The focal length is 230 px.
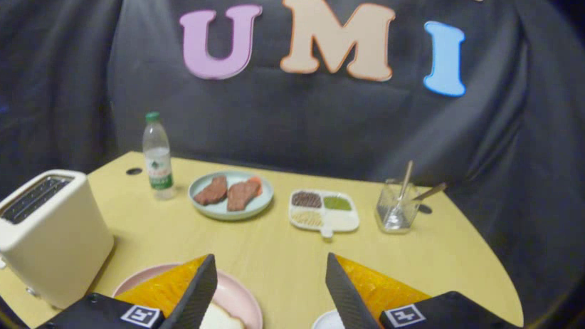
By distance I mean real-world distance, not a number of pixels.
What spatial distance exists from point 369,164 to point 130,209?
29.38 inches

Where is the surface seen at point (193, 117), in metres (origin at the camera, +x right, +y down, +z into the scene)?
(-0.356, -0.196, 0.781)

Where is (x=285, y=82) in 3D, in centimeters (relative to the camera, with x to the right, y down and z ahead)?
(-2.1, -30.1, 70.4)

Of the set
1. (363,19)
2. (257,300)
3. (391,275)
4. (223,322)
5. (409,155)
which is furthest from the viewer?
(409,155)

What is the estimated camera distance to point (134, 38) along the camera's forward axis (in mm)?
646

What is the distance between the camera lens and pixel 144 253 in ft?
1.087

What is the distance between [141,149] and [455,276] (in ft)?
3.764

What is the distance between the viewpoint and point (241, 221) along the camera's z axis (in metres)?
0.484

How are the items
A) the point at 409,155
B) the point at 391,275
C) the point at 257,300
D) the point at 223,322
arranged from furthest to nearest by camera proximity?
1. the point at 409,155
2. the point at 391,275
3. the point at 257,300
4. the point at 223,322

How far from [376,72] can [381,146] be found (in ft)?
0.929

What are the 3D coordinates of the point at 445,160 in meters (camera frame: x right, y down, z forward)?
(0.557, -0.018, 0.721)

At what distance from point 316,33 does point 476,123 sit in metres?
0.670

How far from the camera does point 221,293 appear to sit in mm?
272

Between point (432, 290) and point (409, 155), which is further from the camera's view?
point (409, 155)

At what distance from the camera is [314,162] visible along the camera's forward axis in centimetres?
80.3

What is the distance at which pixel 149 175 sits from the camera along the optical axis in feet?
1.565

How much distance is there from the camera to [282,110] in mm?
742

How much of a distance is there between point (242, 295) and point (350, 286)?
0.240 m

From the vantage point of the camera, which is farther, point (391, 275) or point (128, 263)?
point (391, 275)

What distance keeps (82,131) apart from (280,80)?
32.02 inches

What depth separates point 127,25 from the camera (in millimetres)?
618

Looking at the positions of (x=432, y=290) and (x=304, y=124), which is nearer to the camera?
(x=432, y=290)

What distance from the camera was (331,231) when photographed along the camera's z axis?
1.477 ft
